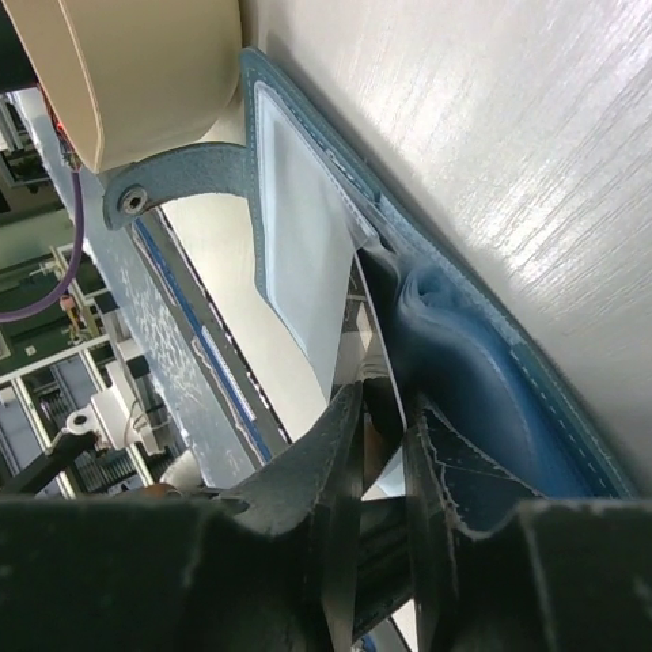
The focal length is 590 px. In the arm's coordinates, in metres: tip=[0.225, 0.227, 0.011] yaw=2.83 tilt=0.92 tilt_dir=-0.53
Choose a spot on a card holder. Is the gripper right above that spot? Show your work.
Card holder: pixel (496, 366)
Spot straight below the gripper: (415, 376)
Gap right in the image: about 0.032 m
Gap up in the image: about 0.034 m
Image right, in the arm's axes = (cos(yaw), sin(yaw)) = (cos(2.83), sin(2.83)) = (-0.952, 0.307)
Image up, in the arm's axes = (-sin(yaw), cos(yaw)) = (-0.307, -0.952)
Move = gap right * image right + gap up * image up = 0.032 * (-0.952, 0.307) + 0.034 * (-0.307, -0.952) = (-0.041, -0.023) m
Target = tip + move = (0.225, 0.227) + (-0.041, -0.023) = (0.184, 0.204) m
Distance to move = sqrt((-0.041)^2 + (-0.023)^2) = 0.047 m
Lined up (within 0.02 m)? 0.047 >= 0.02, so no
